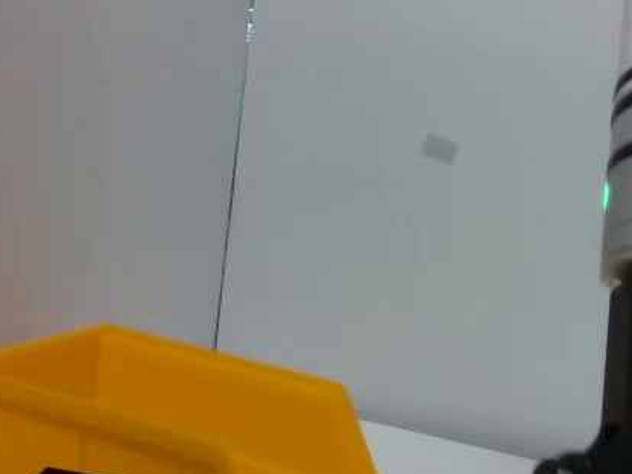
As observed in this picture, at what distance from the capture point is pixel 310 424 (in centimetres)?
56.3

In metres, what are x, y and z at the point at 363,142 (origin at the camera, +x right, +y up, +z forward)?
(0.046, 0.091, 0.884)

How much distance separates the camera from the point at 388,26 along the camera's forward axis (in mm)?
869

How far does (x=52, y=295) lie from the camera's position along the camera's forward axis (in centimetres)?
65.4

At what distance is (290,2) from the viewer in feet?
2.92

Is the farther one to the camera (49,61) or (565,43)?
(565,43)

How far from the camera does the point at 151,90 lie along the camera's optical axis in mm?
746

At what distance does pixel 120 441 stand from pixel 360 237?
0.46 meters

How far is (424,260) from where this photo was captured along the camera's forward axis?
879 millimetres

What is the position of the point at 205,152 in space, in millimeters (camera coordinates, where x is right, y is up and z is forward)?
(-103, 79, 859)

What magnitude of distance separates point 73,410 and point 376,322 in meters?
0.46

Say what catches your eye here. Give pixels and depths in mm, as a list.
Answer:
- yellow bin [173,430]: 448 mm

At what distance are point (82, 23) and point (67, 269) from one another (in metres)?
0.18

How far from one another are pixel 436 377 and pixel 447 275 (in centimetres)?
9.9

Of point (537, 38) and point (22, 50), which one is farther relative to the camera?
point (537, 38)

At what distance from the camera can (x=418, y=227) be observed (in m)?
0.88

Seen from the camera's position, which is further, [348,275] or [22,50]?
[348,275]

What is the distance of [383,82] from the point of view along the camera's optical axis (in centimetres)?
87.4
